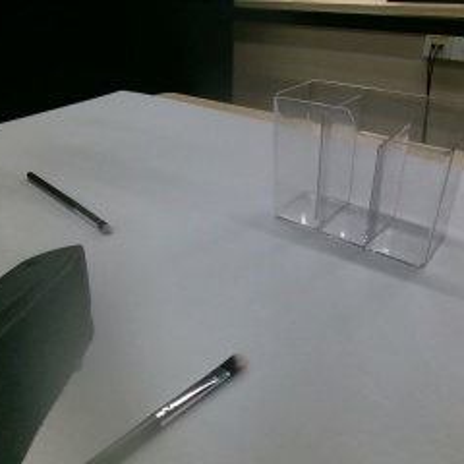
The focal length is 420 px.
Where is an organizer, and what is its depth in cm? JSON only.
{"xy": [370, 161], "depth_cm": 27.4}
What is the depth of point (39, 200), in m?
0.382
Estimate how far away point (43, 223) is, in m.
0.347
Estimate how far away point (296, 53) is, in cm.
164.4
